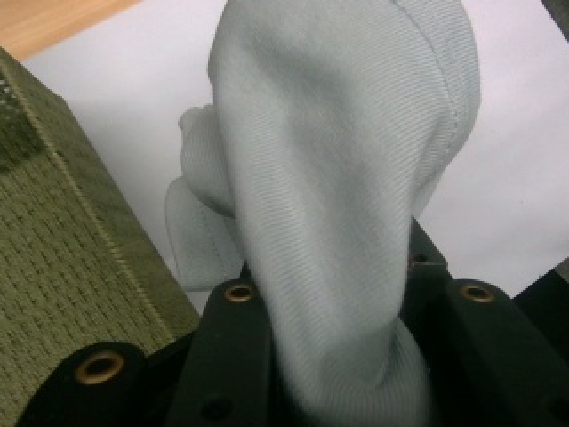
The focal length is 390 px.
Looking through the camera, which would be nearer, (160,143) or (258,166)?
(258,166)

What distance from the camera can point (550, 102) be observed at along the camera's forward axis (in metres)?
0.45

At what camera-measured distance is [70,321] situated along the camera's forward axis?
381mm

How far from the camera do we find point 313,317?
72 mm

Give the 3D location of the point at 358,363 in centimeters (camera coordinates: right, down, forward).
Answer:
(1.4, 2.8, 7.0)

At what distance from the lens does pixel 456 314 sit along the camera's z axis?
68 millimetres

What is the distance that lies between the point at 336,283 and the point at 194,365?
0.03 meters

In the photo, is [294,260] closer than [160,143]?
Yes

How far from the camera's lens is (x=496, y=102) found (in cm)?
44.7

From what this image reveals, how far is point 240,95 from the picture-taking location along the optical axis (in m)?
0.08

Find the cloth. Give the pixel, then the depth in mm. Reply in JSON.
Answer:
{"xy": [340, 178], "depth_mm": 72}

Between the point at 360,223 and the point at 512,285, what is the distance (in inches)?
17.44

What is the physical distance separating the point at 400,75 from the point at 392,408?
0.193ft

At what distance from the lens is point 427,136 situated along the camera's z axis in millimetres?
71

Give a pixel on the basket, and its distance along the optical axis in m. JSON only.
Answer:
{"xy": [20, 241], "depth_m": 0.383}

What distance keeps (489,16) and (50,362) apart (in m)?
0.61

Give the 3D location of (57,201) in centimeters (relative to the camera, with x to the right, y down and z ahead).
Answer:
(-22.5, -1.1, 39.0)

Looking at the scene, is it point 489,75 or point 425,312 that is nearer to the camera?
point 425,312

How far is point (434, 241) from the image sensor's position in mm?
429
